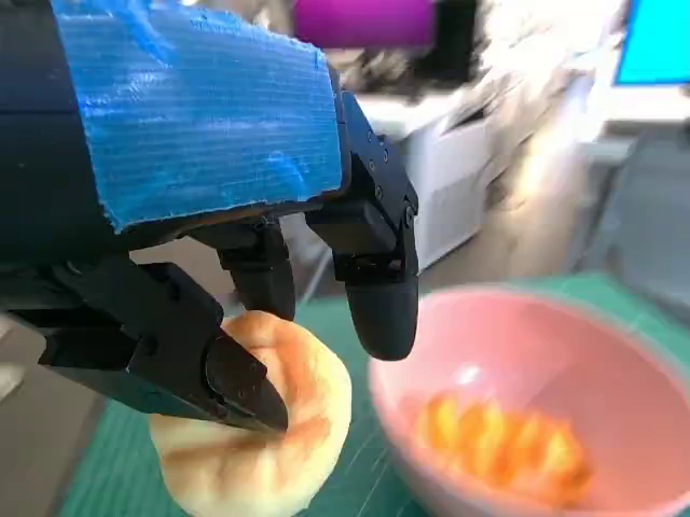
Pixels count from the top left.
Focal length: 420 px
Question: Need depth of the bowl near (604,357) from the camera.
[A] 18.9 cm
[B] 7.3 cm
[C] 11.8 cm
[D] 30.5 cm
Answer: D

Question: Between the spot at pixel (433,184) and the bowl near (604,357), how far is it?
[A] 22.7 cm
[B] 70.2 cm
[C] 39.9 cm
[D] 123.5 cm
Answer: D

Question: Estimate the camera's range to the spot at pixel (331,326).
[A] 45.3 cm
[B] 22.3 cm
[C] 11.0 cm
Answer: A

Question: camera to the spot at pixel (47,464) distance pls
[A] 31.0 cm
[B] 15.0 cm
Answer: A

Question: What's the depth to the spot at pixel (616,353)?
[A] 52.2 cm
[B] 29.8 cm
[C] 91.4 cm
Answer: B

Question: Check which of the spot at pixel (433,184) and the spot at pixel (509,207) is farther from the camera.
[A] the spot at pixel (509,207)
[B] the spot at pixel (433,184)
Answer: A

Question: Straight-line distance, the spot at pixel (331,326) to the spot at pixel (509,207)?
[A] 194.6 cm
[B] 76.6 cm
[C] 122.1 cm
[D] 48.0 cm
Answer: A

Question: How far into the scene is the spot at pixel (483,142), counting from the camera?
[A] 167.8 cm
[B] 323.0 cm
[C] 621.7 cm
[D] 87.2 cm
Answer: A

